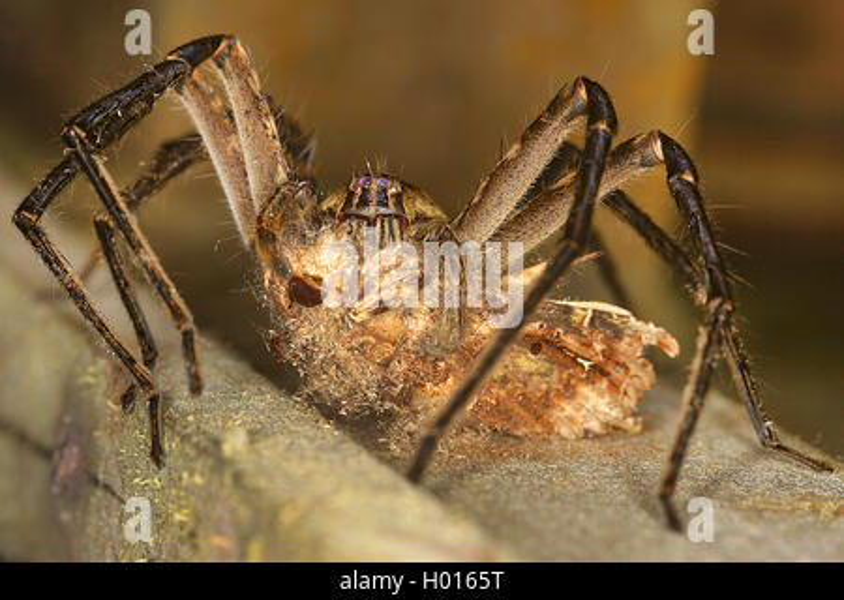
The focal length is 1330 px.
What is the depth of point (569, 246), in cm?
10.0
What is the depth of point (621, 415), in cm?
12.5
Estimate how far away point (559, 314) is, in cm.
12.1
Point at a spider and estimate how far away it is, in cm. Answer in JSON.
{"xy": [413, 345], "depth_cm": 11.7}
